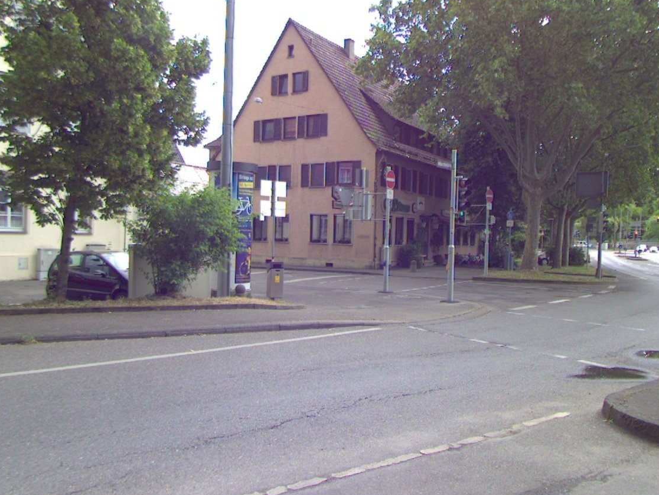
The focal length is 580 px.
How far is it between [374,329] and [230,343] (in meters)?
2.84

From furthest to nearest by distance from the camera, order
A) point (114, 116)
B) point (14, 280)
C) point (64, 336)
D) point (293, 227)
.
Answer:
1. point (293, 227)
2. point (14, 280)
3. point (114, 116)
4. point (64, 336)

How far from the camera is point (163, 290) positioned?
1194cm

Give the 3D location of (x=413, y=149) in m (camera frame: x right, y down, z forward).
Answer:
(5.32, -5.95, 37.14)

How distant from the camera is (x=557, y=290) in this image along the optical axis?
66.2 ft

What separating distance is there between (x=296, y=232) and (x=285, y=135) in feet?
18.8

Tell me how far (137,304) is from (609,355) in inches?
311

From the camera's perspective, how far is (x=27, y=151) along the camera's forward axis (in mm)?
11300

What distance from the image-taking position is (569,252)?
163 ft

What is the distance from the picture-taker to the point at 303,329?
9.74 metres

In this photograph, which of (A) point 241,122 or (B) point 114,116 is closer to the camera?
(B) point 114,116

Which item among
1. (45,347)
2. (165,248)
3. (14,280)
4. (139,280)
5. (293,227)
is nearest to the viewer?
(45,347)

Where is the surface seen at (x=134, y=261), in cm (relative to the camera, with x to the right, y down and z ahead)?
(-452, 31, 1337)

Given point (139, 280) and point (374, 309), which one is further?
point (139, 280)

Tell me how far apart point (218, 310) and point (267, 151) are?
26499 mm

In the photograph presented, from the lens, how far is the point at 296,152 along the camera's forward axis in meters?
35.1

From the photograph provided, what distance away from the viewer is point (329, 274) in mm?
25888

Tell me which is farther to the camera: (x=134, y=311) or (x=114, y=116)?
(x=134, y=311)

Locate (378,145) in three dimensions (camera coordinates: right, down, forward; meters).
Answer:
(2.68, -5.38, 31.95)

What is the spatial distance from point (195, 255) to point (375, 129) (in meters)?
23.9

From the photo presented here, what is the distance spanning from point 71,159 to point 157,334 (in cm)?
476

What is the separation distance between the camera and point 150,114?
36.9 ft

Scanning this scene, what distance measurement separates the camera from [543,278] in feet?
85.4
